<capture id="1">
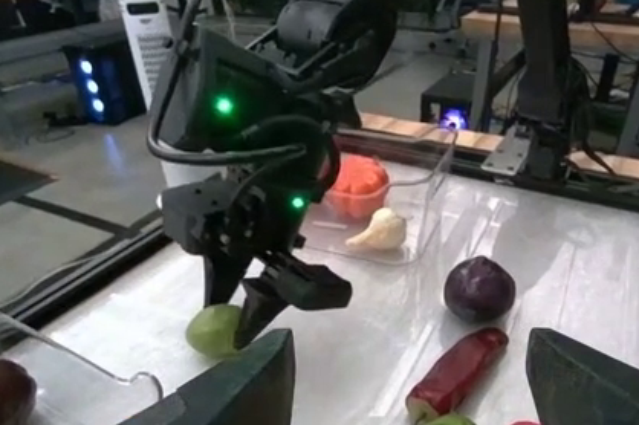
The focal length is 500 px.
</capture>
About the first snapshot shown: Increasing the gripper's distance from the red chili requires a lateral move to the left.
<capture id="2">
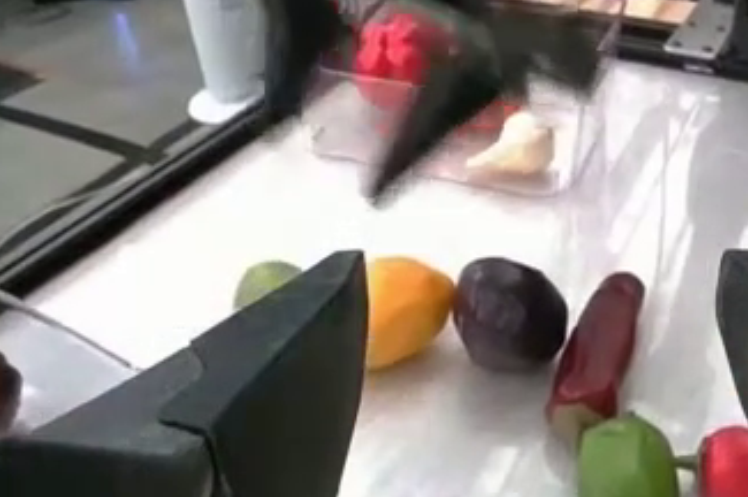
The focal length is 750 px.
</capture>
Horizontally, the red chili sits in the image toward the right.
